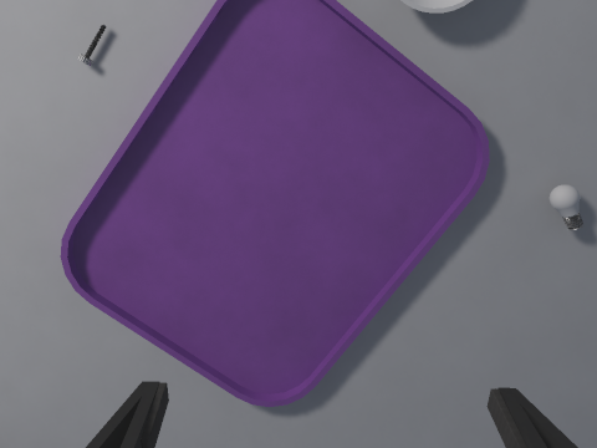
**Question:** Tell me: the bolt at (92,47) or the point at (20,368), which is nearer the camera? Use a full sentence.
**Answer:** Between the bolt at (92,47) and the point at (20,368), the one more in the foreground is the bolt at (92,47).

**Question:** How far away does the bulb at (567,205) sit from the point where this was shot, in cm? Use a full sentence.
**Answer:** From the viewpoint of this photo, the bulb at (567,205) is 38.8 cm away.

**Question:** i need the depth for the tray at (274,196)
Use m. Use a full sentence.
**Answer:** The z-distance from the camera to the tray at (274,196) is 0.392 m.

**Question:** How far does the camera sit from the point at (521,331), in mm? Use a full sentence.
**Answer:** Seen from the camera, the point at (521,331) lies at a depth of 432 mm.

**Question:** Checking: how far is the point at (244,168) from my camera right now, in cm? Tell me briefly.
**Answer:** The depth of the point at (244,168) is 38.6 cm.

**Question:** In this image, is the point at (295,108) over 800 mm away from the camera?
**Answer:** Nope.

